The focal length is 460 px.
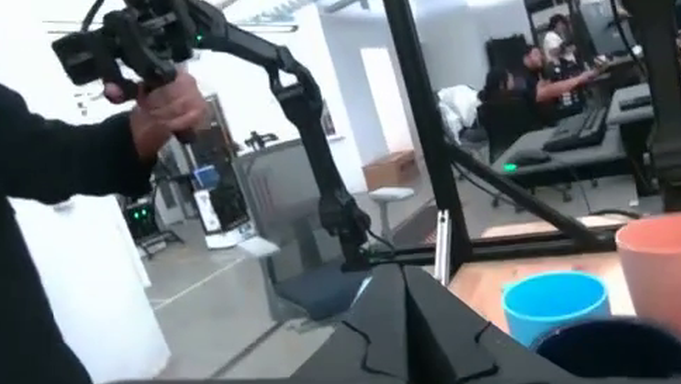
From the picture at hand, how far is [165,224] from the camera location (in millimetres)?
6166

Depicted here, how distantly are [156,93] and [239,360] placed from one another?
7.739ft

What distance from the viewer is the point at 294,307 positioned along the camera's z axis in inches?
72.27

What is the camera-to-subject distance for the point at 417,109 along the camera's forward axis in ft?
2.637

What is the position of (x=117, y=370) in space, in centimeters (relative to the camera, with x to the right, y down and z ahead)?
(-126.5, 101.9, 262.4)

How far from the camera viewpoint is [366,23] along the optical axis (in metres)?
5.658

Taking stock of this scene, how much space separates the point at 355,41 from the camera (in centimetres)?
567.3

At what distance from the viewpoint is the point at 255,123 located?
18.954ft

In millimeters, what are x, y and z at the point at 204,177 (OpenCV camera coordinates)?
(-1749, -178, 6038)

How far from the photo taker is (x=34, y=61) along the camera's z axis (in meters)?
2.681

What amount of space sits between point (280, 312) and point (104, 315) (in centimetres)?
135.4

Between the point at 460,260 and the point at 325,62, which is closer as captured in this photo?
the point at 460,260

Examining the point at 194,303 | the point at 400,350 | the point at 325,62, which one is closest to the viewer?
the point at 400,350

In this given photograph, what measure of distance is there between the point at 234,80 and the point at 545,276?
579.6 cm

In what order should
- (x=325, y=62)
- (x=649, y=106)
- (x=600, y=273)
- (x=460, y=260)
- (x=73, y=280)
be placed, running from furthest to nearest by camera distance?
1. (x=325, y=62)
2. (x=73, y=280)
3. (x=649, y=106)
4. (x=460, y=260)
5. (x=600, y=273)

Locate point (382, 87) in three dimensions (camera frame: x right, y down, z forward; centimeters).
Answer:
(53.3, -130.8, 578.1)

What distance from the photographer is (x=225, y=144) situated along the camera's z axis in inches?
234.44

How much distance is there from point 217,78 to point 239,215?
176.4 cm

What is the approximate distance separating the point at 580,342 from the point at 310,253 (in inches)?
73.84

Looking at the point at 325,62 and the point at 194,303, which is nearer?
the point at 194,303

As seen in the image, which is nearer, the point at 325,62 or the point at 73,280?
the point at 73,280

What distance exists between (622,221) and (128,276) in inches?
112.87

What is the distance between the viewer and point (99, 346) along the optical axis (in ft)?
8.430
